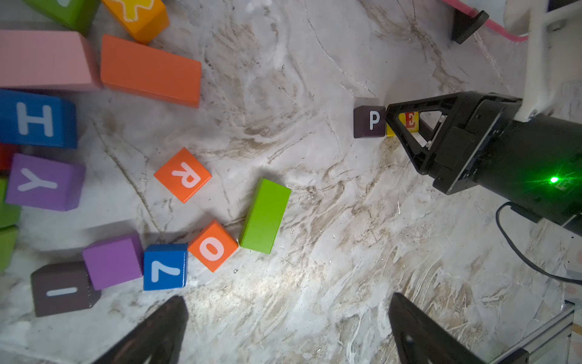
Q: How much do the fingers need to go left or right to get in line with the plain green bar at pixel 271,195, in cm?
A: left: 1.4 cm
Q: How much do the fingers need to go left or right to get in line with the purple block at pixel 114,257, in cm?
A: left: 12.5 cm
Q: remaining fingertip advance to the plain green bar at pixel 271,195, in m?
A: 0.097 m
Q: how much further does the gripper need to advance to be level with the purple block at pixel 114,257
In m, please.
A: 0.048 m
